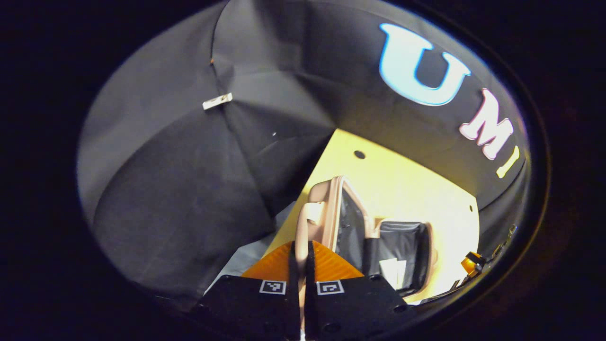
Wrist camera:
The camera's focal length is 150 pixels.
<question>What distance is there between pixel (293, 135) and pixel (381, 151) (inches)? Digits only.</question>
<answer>15.3</answer>
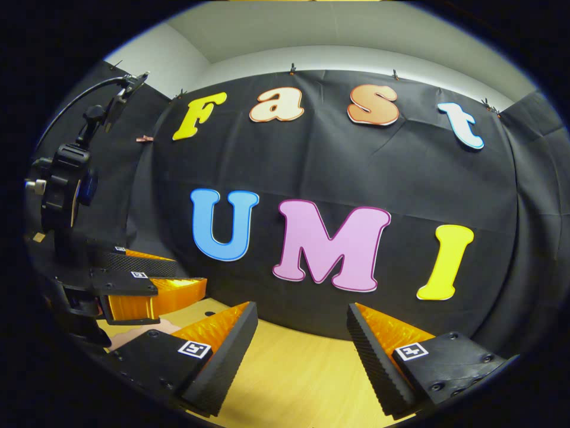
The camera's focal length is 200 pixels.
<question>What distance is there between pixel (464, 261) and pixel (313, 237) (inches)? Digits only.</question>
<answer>22.7</answer>
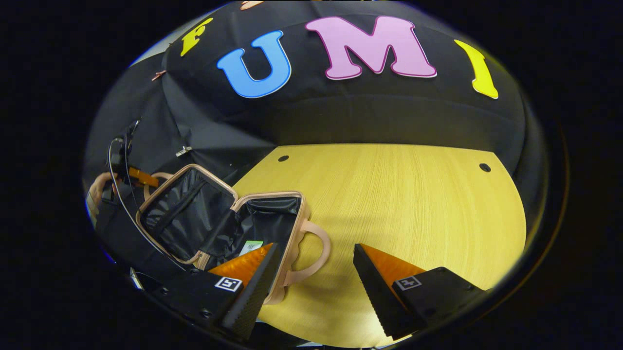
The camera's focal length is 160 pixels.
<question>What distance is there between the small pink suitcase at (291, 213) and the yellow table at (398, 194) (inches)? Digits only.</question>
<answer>12.0</answer>
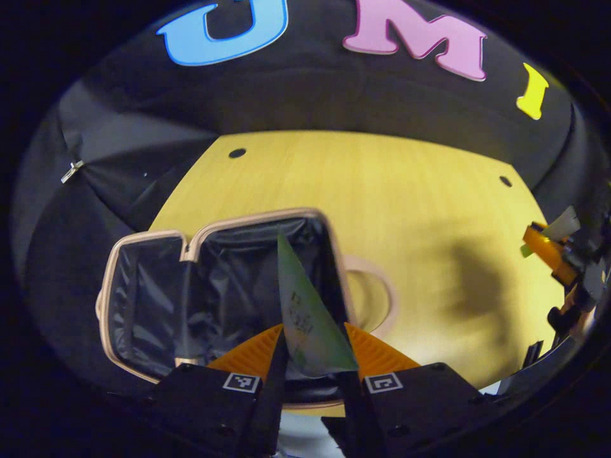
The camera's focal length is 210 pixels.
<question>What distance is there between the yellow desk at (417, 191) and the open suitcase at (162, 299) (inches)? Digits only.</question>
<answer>22.2</answer>
